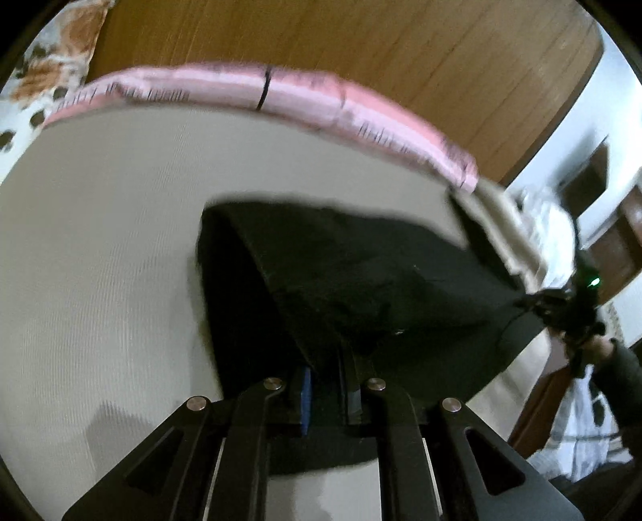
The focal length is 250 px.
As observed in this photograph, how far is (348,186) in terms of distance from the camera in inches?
13.77

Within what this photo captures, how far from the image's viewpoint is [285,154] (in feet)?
1.070

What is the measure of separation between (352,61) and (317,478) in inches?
28.34

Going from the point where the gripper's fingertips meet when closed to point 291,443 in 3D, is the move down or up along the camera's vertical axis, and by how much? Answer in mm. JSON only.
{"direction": "down", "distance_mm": 82}

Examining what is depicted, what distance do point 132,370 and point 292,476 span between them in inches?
5.46

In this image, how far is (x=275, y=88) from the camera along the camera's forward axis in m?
0.314

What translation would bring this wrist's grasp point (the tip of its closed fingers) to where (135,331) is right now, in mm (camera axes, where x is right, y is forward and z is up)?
(-137, 11, -10)

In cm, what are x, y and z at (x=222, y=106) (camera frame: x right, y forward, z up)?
(-16.1, 31.4, 26.8)

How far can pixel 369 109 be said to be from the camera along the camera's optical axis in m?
0.393

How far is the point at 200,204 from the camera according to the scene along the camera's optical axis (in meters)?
0.223

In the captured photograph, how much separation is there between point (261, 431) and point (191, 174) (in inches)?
10.66

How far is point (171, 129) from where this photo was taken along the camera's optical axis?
25.8 centimetres

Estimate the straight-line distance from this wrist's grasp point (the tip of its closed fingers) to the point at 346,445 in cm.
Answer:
10.2

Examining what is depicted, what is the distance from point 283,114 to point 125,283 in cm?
35.7

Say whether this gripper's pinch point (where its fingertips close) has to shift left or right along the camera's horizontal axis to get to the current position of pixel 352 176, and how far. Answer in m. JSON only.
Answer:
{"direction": "right", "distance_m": 0.050}

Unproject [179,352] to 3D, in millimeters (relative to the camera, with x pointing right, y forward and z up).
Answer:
(-103, 152, -59)

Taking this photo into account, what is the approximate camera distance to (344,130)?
0.405m

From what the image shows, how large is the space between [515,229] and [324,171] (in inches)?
33.57

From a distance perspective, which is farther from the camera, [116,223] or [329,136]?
[329,136]

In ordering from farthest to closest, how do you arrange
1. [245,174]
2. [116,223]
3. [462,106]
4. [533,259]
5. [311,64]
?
1. [533,259]
2. [462,106]
3. [311,64]
4. [245,174]
5. [116,223]

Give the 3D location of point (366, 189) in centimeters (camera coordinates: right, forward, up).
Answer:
(7.1, 37.1, 12.9)

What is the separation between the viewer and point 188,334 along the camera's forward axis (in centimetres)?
16.2

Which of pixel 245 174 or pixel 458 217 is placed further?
pixel 458 217

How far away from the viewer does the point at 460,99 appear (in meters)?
0.525

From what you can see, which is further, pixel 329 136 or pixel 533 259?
pixel 533 259

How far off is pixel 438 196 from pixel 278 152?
39.0 cm

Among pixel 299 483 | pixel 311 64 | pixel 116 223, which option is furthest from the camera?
pixel 311 64
